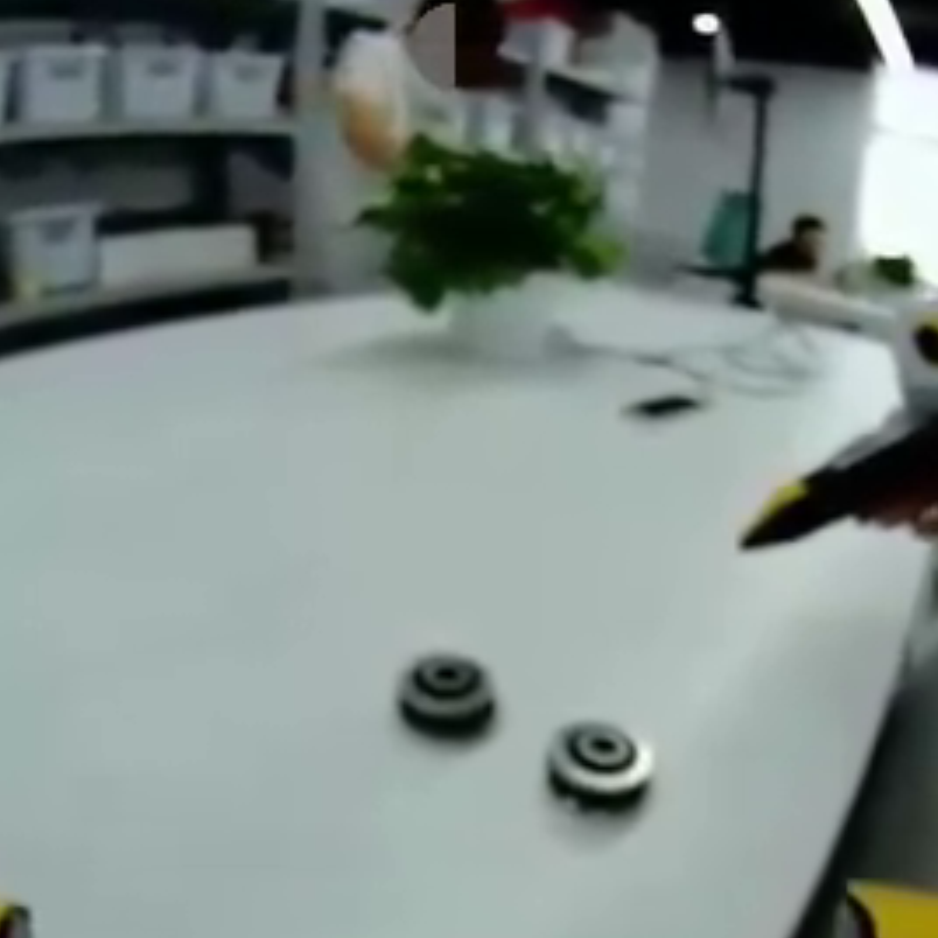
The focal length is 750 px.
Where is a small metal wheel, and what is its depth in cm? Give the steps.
Location: (442, 691)
Edges: (400, 696), (491, 696)
Apparent span = 491 - 400 = 91 px
True span: about 3.9 cm
Distance from the camera = focal length * true span / apparent span = 750 * 3.9 / 91 = 32.1 cm
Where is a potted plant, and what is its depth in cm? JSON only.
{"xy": [481, 225], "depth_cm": 86.1}
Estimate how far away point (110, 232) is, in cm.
254.1
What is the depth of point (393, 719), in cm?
32.7
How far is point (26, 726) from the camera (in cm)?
30.2
